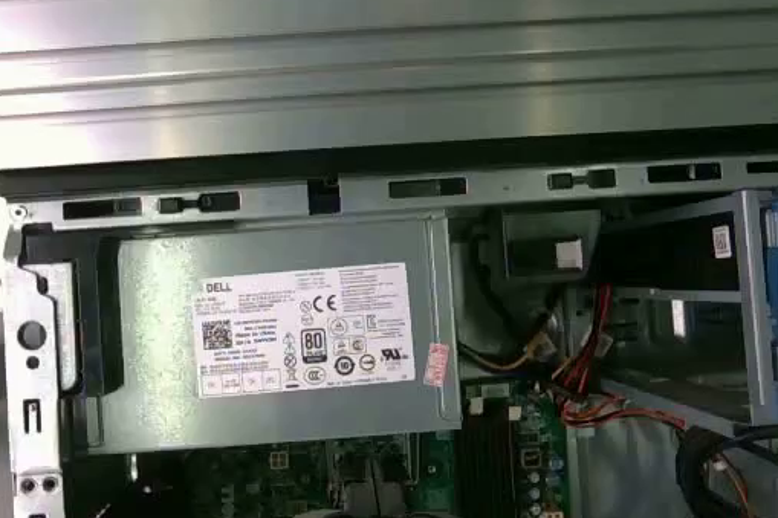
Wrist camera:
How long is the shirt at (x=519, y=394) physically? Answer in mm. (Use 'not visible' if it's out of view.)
not visible

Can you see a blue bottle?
Nope

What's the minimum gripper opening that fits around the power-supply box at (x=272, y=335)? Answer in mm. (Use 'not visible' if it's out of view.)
76 millimetres

